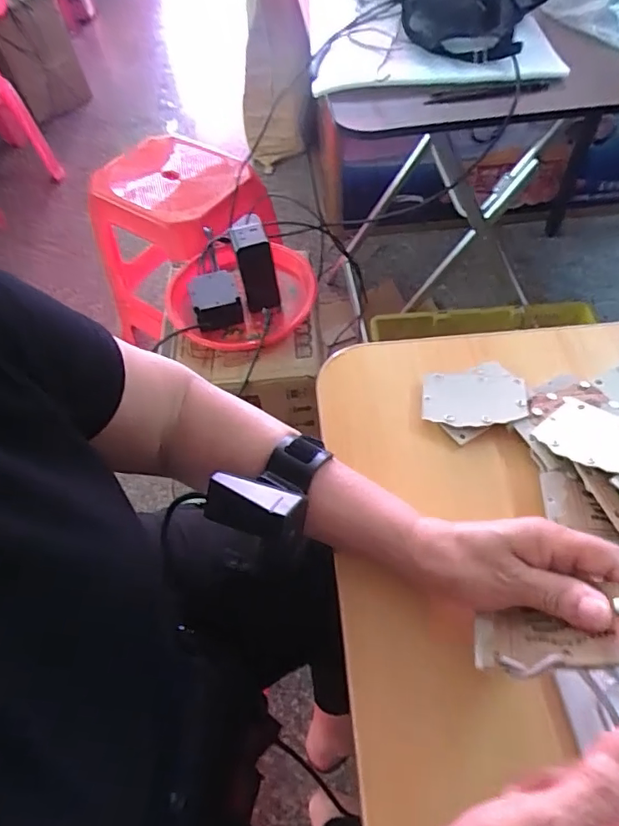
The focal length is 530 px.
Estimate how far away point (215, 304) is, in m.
0.819
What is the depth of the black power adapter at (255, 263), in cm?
83.8
